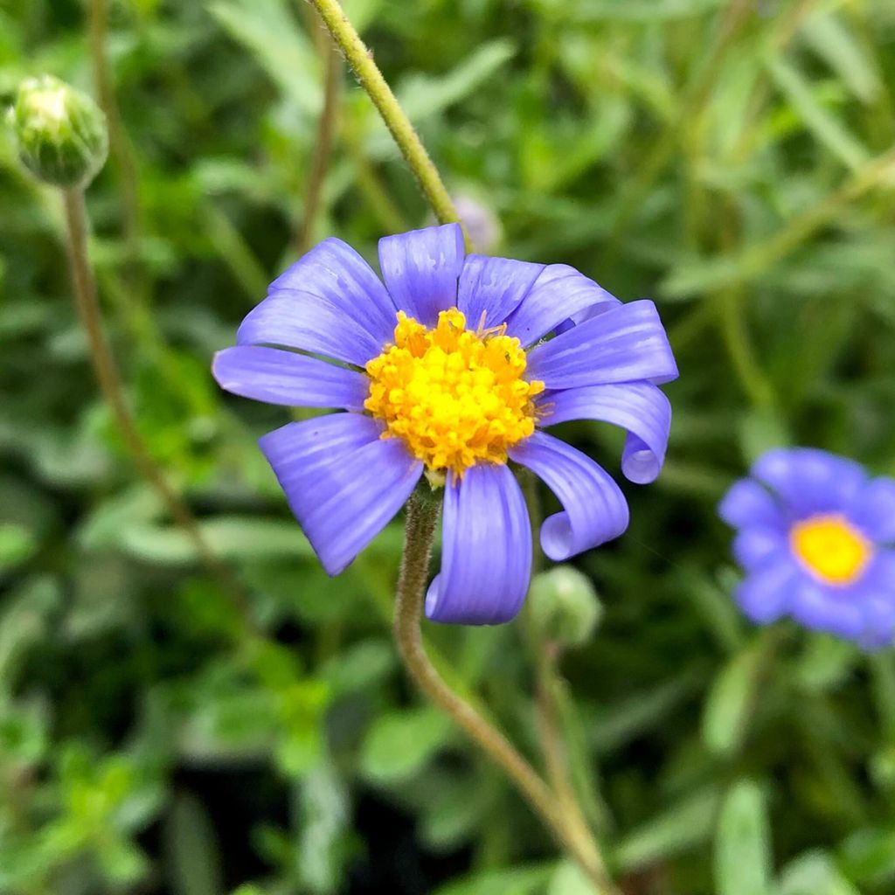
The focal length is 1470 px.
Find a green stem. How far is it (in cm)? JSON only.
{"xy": [115, 388], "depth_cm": 13.3}
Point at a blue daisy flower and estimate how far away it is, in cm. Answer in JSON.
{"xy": [453, 403], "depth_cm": 9.5}
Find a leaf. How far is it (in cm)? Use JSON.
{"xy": [218, 538], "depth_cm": 15.0}
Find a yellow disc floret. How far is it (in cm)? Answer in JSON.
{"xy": [452, 392], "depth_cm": 9.8}
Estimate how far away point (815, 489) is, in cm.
15.7
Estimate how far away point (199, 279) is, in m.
0.186
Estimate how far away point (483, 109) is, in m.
0.192
